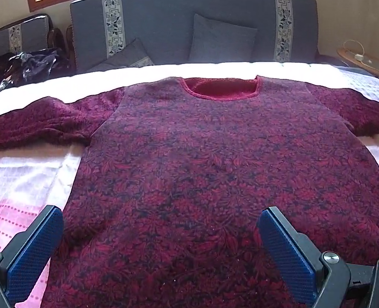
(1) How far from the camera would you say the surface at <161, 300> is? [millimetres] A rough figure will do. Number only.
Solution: 153
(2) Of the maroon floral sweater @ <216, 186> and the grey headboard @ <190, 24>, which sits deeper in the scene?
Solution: grey headboard
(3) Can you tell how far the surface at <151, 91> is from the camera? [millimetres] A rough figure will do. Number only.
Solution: 419
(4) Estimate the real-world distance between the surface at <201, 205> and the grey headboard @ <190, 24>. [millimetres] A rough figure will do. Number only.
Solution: 1196
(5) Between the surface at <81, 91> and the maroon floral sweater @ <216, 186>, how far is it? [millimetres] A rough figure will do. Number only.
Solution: 413
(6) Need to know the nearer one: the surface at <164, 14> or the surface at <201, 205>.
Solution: surface at <201, 205>
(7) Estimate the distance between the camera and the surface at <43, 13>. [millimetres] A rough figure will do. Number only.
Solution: 1117
